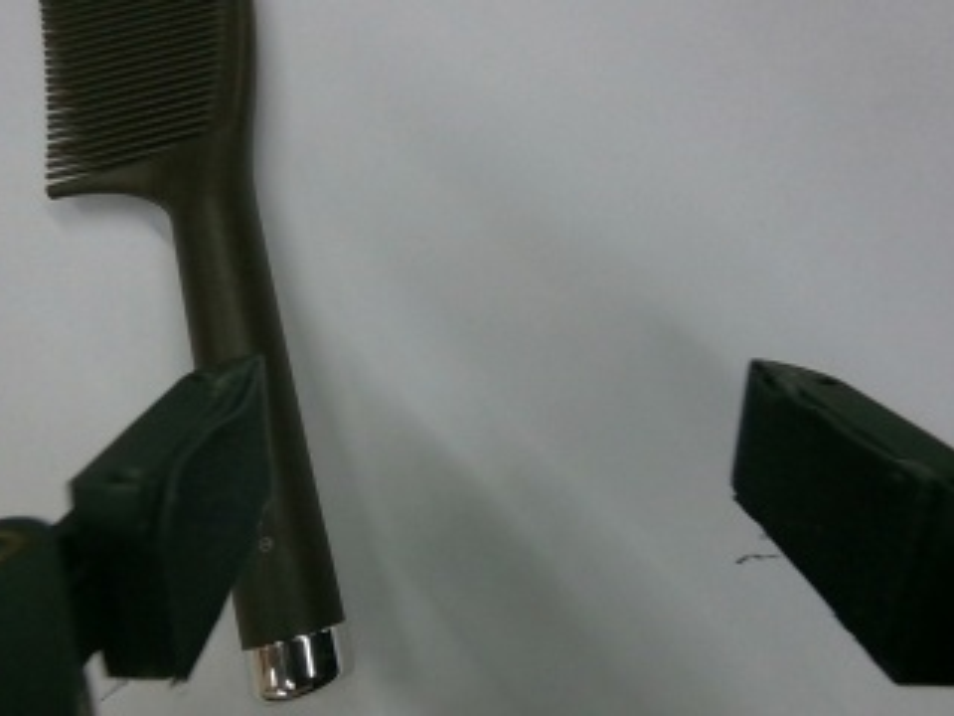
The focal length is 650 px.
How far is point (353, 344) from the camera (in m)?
0.14
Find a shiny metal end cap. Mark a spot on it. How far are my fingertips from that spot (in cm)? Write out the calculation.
Where the fingertips would meet: pixel (497, 395), depth: about 11.2 cm
Shiny metal end cap: pixel (299, 663), depth: about 11.3 cm
Forward = object depth - fingertip depth = 11.3 - 11.2 = 0.1 cm
Right of the fingertips: about -3.5 cm
Down from the fingertips: about 4.7 cm
Total distance = sqrt(forward^2 + right^2 + down^2) = sqrt(0.1^2 + (-3.5)^2 + 4.7^2) = 5.9 cm
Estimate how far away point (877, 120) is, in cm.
16.9
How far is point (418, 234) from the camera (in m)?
0.15
